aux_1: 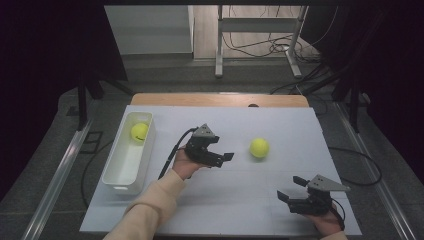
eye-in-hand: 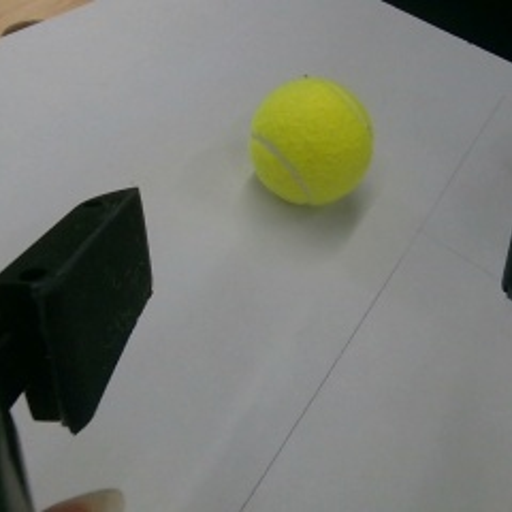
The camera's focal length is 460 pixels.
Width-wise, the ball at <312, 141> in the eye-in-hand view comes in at 6 cm.
